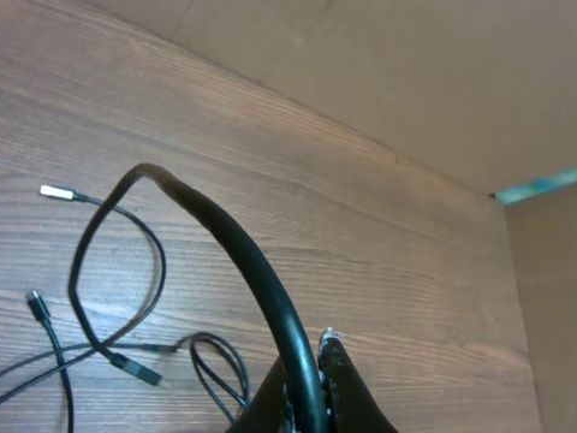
Question: The point at (364, 362) — depth? Tell me briefly.
Answer: Close to 59 centimeters.

Question: depth from camera for the point at (17, 19)
Tell me briefly.
Answer: Around 47 centimeters.

Question: Please report the distance between the lens and the point at (17, 134). Tell me briefly.
Answer: Estimated at 43 centimeters.

Question: Which of the two, the point at (33, 101) or the point at (122, 40), is further from the camera? Answer in a sentence.
Answer: The more distant is the point at (122, 40).

Question: Quick one: depth of the point at (499, 285)? Answer in a sentence.
Answer: It's about 87 centimeters away.

Question: What's the camera depth reading for the point at (475, 286)? Tell me briefly.
Answer: Maybe 81 centimeters.

Question: Judging from the image, how far is the point at (364, 362) from the point at (122, 40)? Answer in a sentence.
Answer: My estimate is 57 centimeters.

Question: Report the point-to-point distance between the point at (499, 285) and the point at (17, 19). Tell me briefly.
Answer: 98 centimeters or so.

